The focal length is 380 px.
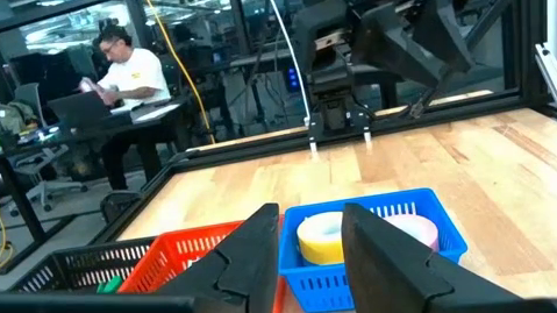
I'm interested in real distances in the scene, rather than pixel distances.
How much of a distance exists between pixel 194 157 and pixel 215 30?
265.0 cm

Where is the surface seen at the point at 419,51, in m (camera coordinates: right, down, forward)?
(0.117, -0.088, 0.315)

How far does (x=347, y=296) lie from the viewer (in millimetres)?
320

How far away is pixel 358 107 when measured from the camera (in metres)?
0.754

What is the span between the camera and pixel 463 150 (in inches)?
23.36

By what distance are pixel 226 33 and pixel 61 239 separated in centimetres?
209.8

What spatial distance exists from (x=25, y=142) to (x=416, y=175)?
2.463 metres

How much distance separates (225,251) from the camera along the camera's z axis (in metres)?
0.073

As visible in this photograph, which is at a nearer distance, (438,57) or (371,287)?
(371,287)

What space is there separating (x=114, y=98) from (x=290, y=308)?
2.356m

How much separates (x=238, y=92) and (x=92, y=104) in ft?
4.653

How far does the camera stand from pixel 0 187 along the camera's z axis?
11.416 feet

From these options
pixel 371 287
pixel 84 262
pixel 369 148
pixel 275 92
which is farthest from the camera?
pixel 275 92

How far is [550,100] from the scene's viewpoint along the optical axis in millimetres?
679

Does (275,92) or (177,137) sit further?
(275,92)

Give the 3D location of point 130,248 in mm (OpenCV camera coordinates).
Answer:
(-173, 108, 438)

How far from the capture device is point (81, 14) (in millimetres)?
3354

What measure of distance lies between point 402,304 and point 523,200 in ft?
1.466

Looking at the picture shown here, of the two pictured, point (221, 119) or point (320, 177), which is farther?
point (221, 119)

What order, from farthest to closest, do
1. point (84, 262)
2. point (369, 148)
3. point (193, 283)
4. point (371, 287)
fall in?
point (369, 148) > point (84, 262) > point (371, 287) > point (193, 283)

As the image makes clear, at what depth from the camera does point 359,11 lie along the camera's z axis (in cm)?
32.2

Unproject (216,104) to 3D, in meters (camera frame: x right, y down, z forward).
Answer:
(-0.553, -0.468, 3.359)

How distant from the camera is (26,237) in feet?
9.610
